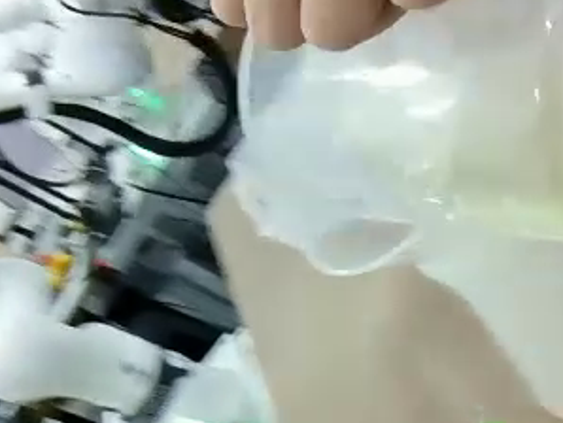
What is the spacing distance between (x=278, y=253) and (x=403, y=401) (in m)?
0.315

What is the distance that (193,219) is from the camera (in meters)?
2.096

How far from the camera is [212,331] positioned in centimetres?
241.4

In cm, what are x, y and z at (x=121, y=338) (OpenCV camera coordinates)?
(-21.9, 17.4, 91.0)

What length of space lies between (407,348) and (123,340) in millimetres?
479

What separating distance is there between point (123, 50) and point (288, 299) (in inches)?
13.46

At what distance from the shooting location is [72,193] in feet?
7.670

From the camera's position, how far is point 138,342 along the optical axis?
3.013 feet

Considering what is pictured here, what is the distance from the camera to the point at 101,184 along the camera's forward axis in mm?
2305

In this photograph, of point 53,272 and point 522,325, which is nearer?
point 522,325

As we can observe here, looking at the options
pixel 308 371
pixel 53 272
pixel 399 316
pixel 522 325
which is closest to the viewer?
pixel 522 325

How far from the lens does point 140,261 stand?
2.074 m

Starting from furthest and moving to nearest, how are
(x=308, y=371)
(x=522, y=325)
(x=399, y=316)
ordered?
1. (x=308, y=371)
2. (x=399, y=316)
3. (x=522, y=325)

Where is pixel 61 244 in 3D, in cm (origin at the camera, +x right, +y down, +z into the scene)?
(-77.9, 11.1, 233.3)

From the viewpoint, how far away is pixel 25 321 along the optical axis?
809 mm

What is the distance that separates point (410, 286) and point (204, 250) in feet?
5.724

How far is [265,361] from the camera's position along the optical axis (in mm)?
726

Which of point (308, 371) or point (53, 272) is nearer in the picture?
point (308, 371)

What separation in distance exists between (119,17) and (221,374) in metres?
0.518

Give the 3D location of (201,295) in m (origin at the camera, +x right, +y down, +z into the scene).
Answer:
(-0.262, 0.274, 2.214)

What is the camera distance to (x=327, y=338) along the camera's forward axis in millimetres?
656

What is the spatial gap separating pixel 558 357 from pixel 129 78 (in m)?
0.590

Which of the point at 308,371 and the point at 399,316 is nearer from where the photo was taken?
the point at 399,316
